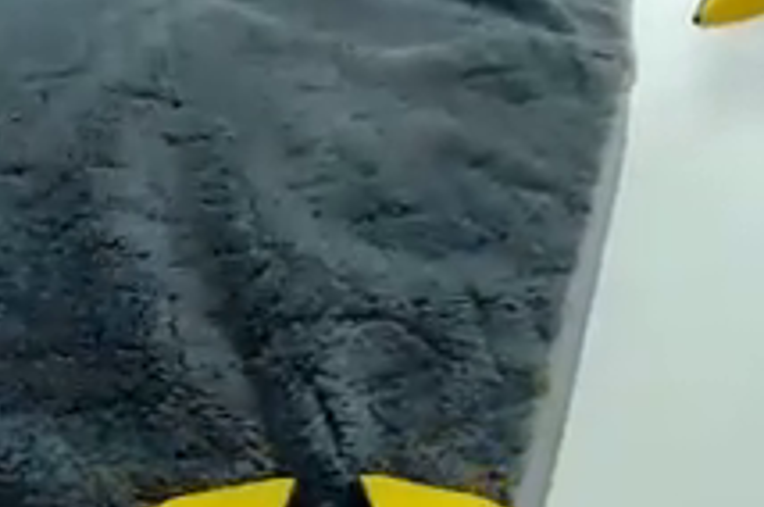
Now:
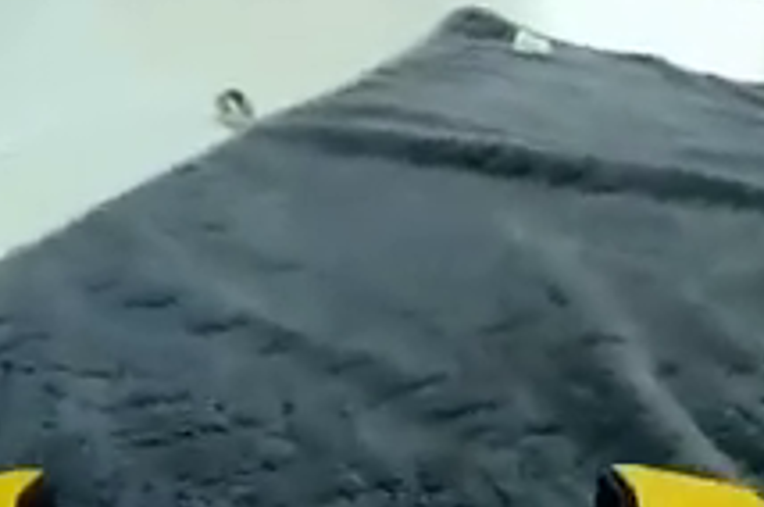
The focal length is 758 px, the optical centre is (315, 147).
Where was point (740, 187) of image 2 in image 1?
out of view
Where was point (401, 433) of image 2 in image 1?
out of view
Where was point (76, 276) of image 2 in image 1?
out of view
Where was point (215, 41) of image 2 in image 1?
out of view
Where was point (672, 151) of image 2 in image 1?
out of view
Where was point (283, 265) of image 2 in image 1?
out of view
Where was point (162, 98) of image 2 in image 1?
out of view
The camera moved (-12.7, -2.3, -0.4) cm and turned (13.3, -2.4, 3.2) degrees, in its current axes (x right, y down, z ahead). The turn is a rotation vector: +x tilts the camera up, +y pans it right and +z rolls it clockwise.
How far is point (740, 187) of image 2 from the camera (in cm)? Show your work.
Match in image 1: out of view, so can't triangulate
Depth by eye ≈ 34.1 cm
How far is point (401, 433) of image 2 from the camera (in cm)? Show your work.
Match in image 1: out of view, so can't triangulate
Depth by eye ≈ 18.1 cm
